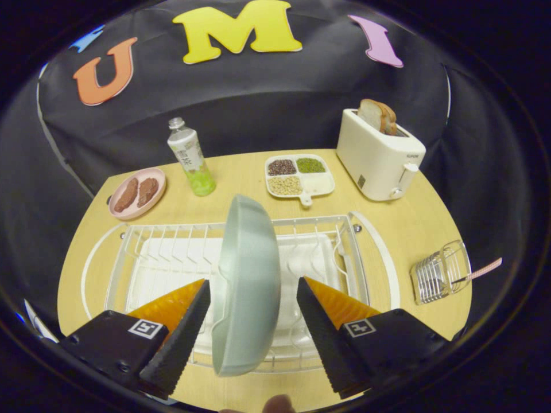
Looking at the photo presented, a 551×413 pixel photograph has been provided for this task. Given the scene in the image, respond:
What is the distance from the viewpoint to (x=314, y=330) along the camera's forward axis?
88 millimetres

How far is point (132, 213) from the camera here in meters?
0.374

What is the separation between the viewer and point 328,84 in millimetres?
407

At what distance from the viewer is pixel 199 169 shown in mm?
382

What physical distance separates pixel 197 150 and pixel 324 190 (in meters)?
0.307

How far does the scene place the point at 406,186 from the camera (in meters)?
0.360

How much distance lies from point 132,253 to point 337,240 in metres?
0.445

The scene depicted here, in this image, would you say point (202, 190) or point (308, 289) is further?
point (202, 190)

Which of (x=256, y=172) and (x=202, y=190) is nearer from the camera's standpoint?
(x=202, y=190)

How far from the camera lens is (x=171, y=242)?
1.103 ft

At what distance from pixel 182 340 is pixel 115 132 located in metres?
0.733

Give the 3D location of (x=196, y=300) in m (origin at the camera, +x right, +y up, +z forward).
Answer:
(-0.051, -0.072, 0.099)

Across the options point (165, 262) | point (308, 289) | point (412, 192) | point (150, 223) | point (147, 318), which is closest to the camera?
point (147, 318)

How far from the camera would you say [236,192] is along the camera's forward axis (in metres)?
0.453

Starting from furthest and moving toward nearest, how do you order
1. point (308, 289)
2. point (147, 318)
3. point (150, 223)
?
point (150, 223) → point (308, 289) → point (147, 318)

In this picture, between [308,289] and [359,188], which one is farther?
[359,188]

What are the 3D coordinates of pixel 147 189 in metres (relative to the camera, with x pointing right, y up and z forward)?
(-0.374, 0.063, 0.450)

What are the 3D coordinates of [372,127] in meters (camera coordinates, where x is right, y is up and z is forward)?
(0.234, 0.213, 0.351)

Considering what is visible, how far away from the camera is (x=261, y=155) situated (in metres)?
0.586

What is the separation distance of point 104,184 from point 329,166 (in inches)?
35.35

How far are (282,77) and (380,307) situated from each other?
2.119ft

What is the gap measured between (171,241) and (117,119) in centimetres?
53.3

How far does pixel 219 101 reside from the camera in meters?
0.431
